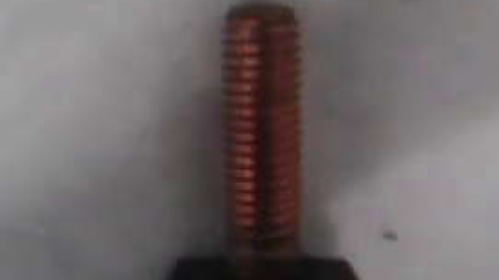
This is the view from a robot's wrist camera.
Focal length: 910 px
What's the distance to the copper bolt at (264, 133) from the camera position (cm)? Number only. 11.1
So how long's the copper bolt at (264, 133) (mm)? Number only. 31
